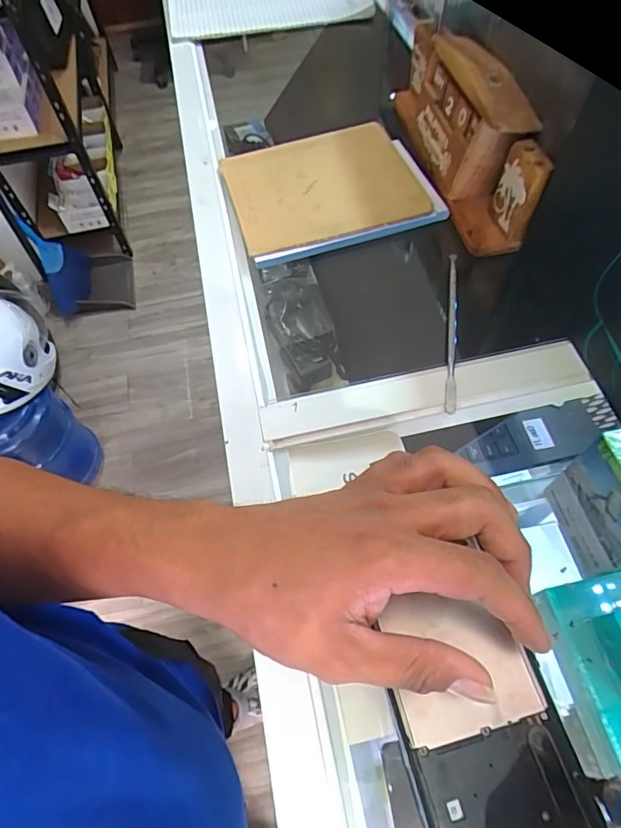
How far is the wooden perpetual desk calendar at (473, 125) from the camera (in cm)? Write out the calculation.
Edge pixels: (418, 22), (527, 227)
Actual size ~ 19.7 cm
Size in the image = sqrt((527 - 418)**2 + (227 - 22)**2) = 232 px
Focal length ~ 480 px
Depth = focal length * actual size / size in the image = 480 * 19.7 / 232 = 40.8 cm
